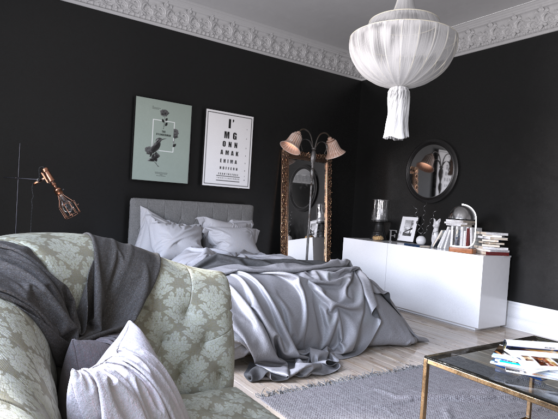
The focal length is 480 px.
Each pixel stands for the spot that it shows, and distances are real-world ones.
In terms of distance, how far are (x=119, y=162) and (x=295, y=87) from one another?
2.98 m

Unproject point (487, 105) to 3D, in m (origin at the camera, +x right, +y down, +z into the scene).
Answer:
(2.71, -1.48, 6.27)

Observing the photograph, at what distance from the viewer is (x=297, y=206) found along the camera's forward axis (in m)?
7.52

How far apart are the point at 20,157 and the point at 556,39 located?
20.6ft

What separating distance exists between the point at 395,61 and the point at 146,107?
379 cm

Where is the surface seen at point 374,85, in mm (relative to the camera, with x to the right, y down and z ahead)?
(1582, -2201, 7991)

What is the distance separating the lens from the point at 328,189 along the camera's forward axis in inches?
310

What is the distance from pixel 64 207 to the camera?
16.3 ft

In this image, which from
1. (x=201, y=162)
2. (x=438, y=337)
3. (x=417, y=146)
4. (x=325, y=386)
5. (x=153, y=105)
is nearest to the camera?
(x=325, y=386)

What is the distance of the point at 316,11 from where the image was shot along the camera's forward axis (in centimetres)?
641

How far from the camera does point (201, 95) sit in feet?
21.8

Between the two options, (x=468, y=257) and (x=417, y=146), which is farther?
(x=417, y=146)

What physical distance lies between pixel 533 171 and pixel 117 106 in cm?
511

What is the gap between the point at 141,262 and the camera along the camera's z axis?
7.14 feet

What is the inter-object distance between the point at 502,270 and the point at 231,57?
4.56 m

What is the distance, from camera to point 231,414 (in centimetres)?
195

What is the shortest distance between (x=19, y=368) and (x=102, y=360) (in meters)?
0.31

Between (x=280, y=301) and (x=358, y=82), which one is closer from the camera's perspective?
(x=280, y=301)

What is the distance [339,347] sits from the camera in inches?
172

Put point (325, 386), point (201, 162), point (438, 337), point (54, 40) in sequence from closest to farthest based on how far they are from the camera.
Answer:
point (325, 386), point (438, 337), point (54, 40), point (201, 162)

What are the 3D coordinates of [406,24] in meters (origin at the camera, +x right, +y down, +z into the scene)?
(0.85, -1.29, 3.20)

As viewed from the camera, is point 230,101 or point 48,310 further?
point 230,101

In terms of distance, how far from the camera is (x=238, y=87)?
6.94 m
